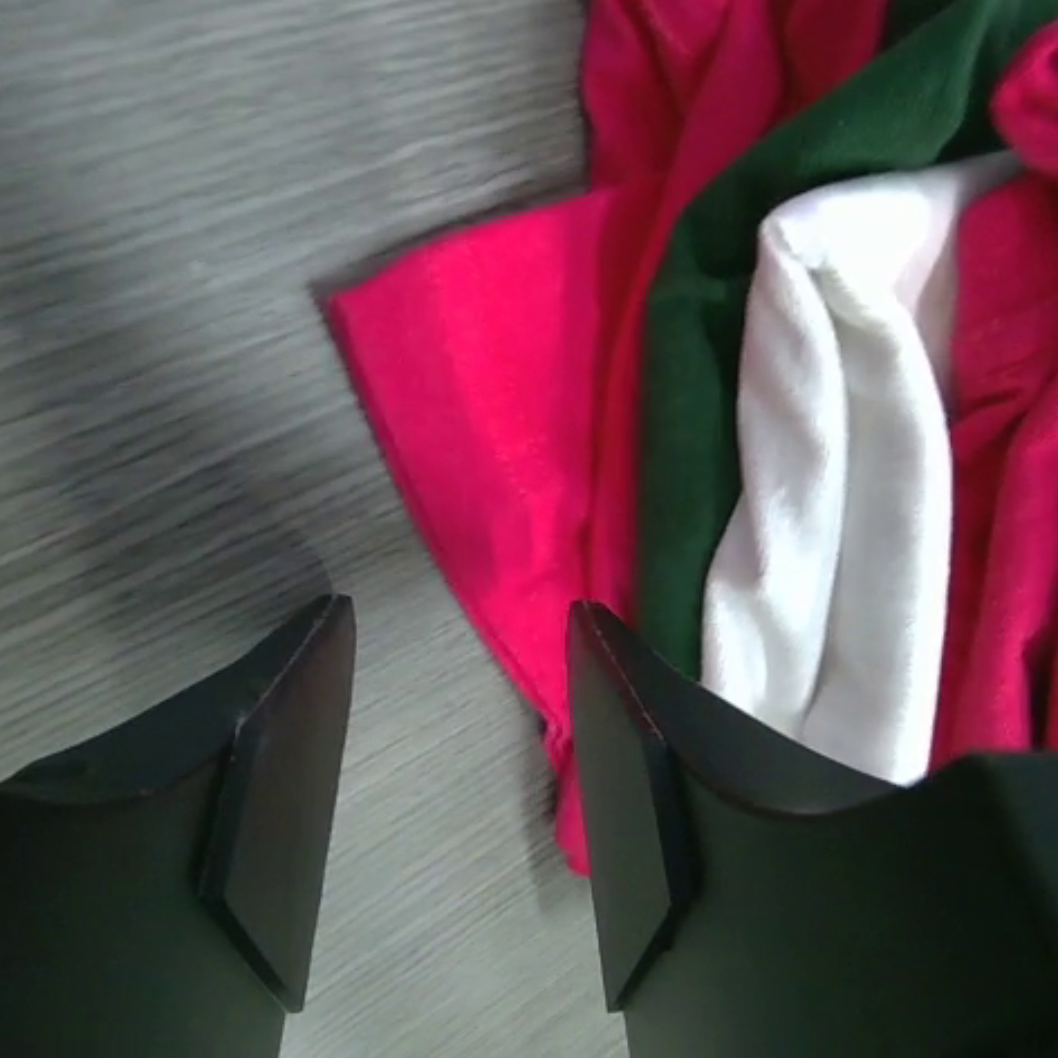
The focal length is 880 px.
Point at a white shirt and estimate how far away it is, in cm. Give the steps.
Location: (837, 498)
Edges: (740, 436), (949, 468)
Apparent size = √((949 - 740)² + (468 - 436)²) = 211 px
Physical size ≈ 3.0 cm
Distance = focal length · physical size / apparent size = 880 · 3.0 / 211 = 12.5 cm
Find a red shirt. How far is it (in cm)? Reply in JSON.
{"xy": [478, 431], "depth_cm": 15.0}
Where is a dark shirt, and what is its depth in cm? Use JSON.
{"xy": [693, 386], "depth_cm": 14.3}
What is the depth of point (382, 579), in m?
0.16
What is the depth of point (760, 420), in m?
0.14
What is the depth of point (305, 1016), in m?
0.19
